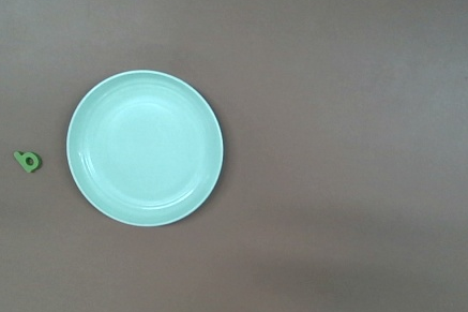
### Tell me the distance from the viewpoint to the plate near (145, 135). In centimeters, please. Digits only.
54.3

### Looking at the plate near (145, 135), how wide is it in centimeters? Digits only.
19.9

